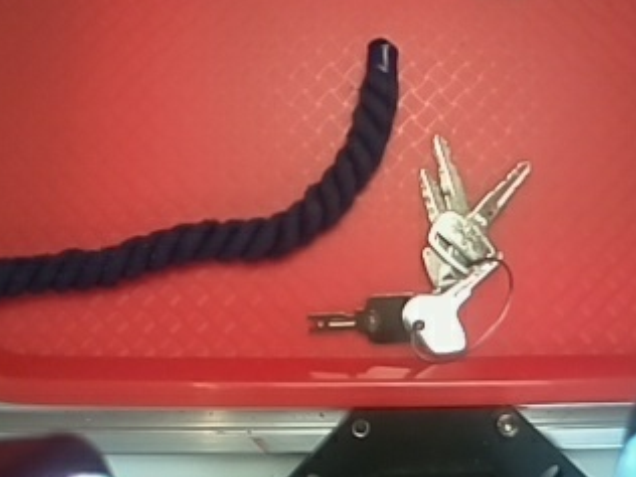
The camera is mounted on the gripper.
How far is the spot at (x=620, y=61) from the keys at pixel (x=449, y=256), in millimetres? 114 mm
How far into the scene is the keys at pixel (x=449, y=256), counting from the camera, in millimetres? 275 mm
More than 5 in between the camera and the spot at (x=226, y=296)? Yes
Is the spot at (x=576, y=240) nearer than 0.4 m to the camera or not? Yes
